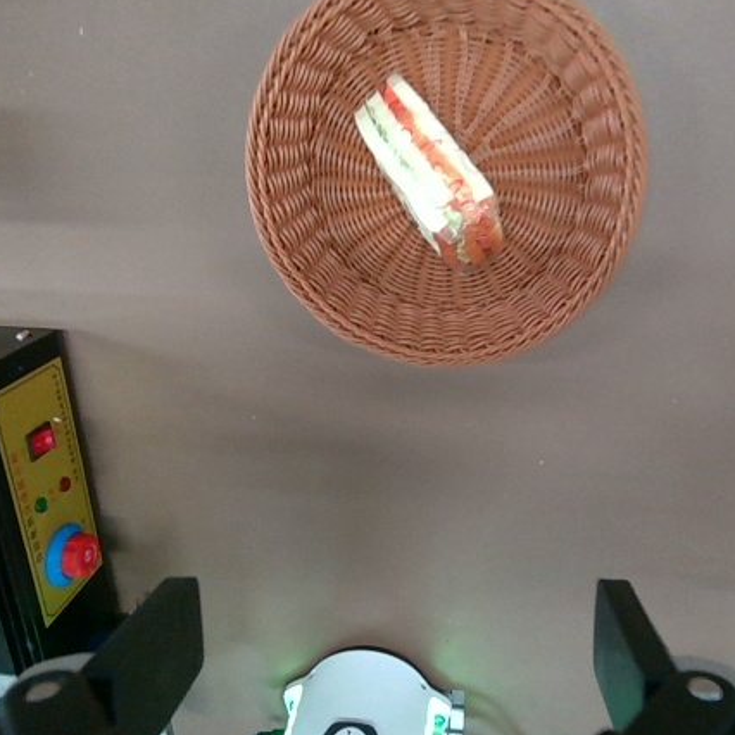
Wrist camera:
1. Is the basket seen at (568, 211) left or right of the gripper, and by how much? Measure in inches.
Right: 4.2 inches.
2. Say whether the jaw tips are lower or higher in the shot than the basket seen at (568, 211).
Lower.
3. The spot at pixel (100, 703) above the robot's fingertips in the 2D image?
No.
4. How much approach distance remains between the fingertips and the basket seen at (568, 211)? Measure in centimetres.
Approx. 40.4 centimetres.
